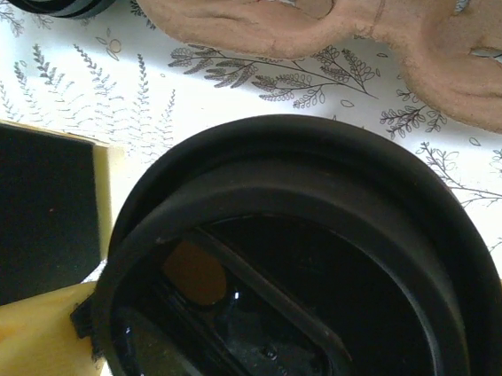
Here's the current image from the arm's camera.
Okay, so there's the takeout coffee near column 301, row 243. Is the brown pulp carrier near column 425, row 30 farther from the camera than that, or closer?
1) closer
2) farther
2
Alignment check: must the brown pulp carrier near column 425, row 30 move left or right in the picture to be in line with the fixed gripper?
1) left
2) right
1
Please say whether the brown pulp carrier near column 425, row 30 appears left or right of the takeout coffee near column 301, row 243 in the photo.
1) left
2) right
2
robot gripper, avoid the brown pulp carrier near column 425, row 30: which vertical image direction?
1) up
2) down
2
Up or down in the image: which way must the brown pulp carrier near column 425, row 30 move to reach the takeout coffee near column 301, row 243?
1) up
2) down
2
